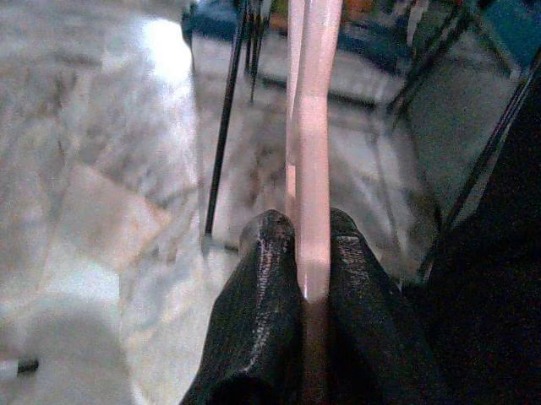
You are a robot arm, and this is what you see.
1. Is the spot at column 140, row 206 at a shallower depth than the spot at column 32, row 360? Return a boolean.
False
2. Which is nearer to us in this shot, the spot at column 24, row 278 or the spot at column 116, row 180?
The spot at column 24, row 278, by the look of it.
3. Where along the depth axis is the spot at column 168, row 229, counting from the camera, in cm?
Looks like 89.4 cm.
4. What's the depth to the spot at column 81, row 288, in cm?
Maybe 76.4 cm.
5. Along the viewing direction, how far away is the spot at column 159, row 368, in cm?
I'd say 69.6 cm.
